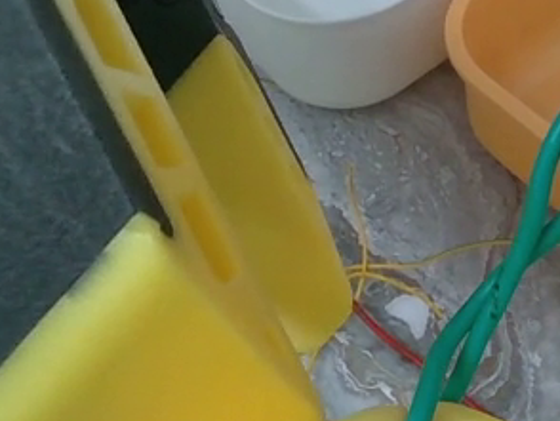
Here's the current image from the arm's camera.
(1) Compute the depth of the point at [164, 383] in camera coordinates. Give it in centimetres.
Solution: 6.8 centimetres.
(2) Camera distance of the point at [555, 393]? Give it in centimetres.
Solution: 29.6 centimetres.
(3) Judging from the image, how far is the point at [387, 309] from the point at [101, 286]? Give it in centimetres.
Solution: 27.9 centimetres.
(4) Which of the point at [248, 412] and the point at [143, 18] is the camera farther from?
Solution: The point at [143, 18].
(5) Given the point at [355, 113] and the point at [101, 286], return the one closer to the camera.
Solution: The point at [101, 286].
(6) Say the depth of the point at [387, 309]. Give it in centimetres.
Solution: 33.1 centimetres.
